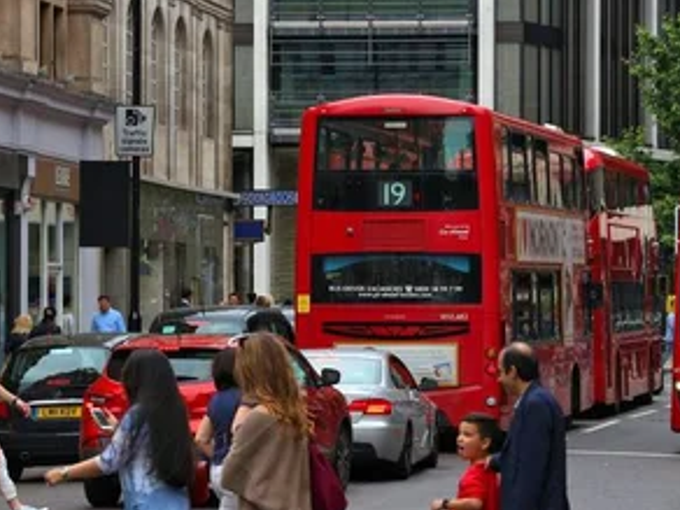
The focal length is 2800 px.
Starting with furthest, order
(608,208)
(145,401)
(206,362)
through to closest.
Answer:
(608,208), (206,362), (145,401)

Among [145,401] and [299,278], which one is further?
[299,278]

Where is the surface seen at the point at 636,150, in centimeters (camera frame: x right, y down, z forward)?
(813, -287, 7660)

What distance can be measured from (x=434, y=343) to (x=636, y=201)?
15.0m

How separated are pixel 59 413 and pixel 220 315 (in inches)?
220

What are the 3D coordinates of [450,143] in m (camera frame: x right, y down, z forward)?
(1.32, -1.34, 33.47)

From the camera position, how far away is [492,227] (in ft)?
110

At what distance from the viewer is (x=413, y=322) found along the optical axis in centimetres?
3373

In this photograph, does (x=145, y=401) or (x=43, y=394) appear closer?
(x=145, y=401)

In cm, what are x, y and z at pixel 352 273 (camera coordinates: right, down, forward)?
(15, 22, 3382)

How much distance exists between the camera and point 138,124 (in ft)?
132

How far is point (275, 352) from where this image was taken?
11.7 meters

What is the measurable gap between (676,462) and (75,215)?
19343 mm

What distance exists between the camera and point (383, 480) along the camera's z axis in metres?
28.7

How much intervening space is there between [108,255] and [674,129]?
24.1m

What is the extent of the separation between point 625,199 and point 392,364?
57.7ft

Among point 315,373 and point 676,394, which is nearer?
point 315,373

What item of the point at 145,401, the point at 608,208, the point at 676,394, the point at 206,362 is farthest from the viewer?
the point at 608,208

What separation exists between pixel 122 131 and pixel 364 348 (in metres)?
11.5

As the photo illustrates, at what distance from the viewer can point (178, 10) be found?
2286 inches

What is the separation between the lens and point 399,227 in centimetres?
3347

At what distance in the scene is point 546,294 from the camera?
120 feet

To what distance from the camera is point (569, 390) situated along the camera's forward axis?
39.2 meters
